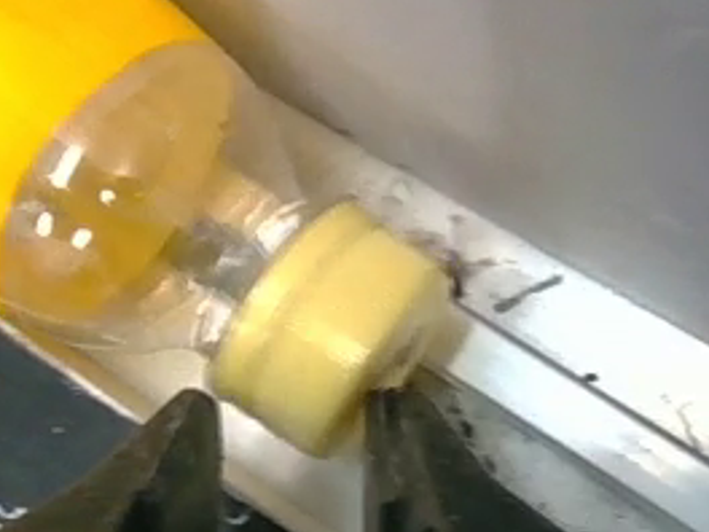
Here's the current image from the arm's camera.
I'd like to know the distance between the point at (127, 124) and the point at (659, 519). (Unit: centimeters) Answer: 8.2 cm
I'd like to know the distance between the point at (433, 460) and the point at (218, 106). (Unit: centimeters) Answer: 5.8 cm
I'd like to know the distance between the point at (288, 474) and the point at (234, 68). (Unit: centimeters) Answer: 5.4 cm
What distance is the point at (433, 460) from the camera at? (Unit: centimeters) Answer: 11.2 cm
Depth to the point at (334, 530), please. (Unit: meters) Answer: 0.154 m
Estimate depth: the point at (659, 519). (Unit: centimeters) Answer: 14.7 cm
